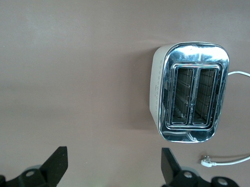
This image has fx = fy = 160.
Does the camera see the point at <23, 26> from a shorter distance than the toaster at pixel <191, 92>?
no

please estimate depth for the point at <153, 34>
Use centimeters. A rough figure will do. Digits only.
51

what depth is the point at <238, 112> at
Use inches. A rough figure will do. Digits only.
23

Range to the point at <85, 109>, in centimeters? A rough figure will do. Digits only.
57

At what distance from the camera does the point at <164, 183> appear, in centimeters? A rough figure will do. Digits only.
65

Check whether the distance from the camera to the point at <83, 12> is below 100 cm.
yes

